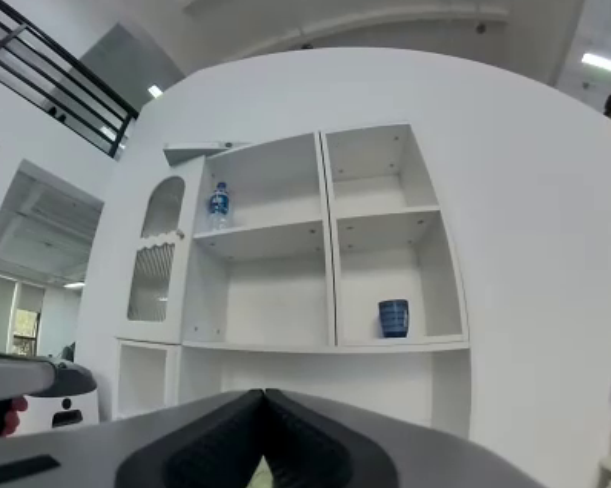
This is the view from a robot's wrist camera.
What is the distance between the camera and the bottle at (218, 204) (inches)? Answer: Around 29.4 in
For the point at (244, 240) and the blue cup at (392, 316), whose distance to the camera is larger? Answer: The point at (244, 240)
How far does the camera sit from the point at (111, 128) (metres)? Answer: Around 1.927 m
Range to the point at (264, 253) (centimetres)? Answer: Around 78.9 cm
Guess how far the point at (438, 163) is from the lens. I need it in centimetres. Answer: Around 84.4 cm
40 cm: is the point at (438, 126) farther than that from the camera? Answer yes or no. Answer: Yes
